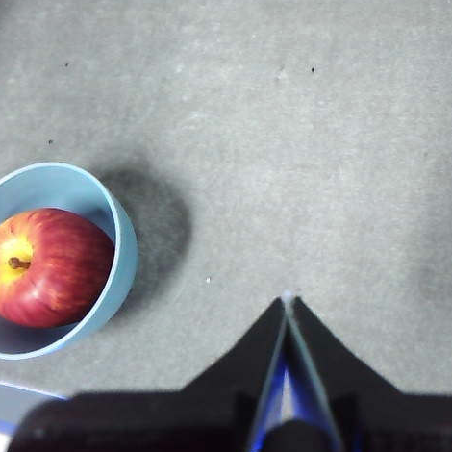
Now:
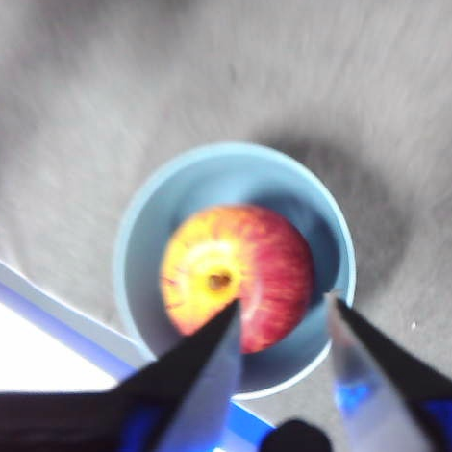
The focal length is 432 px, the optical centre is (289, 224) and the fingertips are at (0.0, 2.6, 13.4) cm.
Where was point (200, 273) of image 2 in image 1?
[3, 260]
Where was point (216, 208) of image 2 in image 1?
[19, 216]
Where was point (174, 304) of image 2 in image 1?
out of view
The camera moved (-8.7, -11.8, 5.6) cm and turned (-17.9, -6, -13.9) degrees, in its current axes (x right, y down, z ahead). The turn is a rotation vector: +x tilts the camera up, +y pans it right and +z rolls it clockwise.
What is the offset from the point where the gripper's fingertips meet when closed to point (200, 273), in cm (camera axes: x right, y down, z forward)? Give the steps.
Match in image 1: (3, 260)
Lens distortion: small
Corrected for the turn = (3, 260) rotated by (17.9, 6, 13.9) degrees = (68, 62)
Disparity in y = 62 - 273 = -211 px
Pixels from centre = 62 - 224 = -162 px
Depth = (focal length * move down - pixels from centre * move ahead) / disparity = (432 * (-11.8) - (-162) * 5.6) / (-211) = (-5097.6 - (-907.2)) / (-211) = -4190.4 / (-211) = 19.9 cm
Right of the camera = (x - centre x) * depth / focal length = (200 - 289) * 19.9 / 432 = -4.1 cm
Down from the camera = (y - centre y) * depth / focal length = (273 - 224) * 19.9 / 432 = 2.3 cm
From the fingertips = (right, down, depth) - fingertips = (-4.1, 2.3, 19.9) - (0.0, 2.6, 13.4) = (-4.1, -0.3, 6.5) cm
Is that point where the fingertips would close? no
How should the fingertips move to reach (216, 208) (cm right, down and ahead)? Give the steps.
Match in image 1: (19, 216)
Lens distortion: small
Corrected for the turn = (19, 216) rotated by (17.9, 6, 13.9) degrees = (86, 19)
Disparity in y = 19 - 208 = -189 px
Pixels from centre = 19 - 224 = -205 px
Depth = (focal length * move down - pixels from centre * move ahead) / disparity = (432 * (-11.8) - (-205) * 5.6) / (-189) = (-5097.6 - (-1148)) / (-189) = -3949.6 / (-189) = 20.9 cm
Right of the camera = (x - centre x) * depth / focal length = (216 - 289) * 20.9 / 432 = -3.5 cm
Down from the camera = (y - centre y) * depth / focal length = (208 - 224) * 20.9 / 432 = -0.8 cm
From the fingertips = (right, down, depth) - fingertips = (-3.5, -0.8, 20.9) - (0.0, 2.6, 13.4) = (-3.5, -3.4, 7.5) cm
Is that point where the fingertips would close? no
